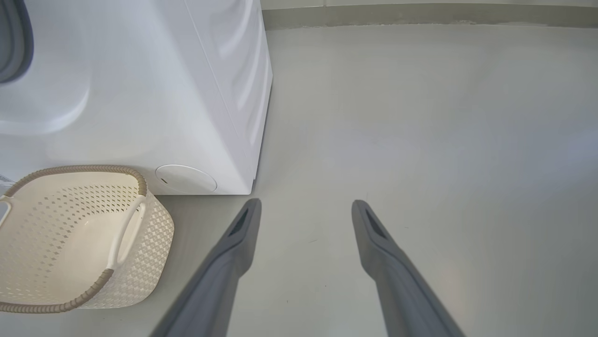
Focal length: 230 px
- real distance the point at x=399, y=85 to the point at x=144, y=141 (centimeters): 65
- farther-by the point at x=473, y=196 vs the point at x=144, y=141 (centimeters): 11
- the point at x=204, y=15 distance from the point at x=168, y=280 (centimeters): 42
- farther from lens, the point at x=399, y=85 or the point at x=168, y=280: point at x=399, y=85
- 3D dist the point at x=63, y=63 to the point at x=100, y=301 (centimeters): 30
- distance from camera to the point at x=63, y=63 (centimeters): 24
- the point at x=204, y=15 depth estimate (centimeters): 27
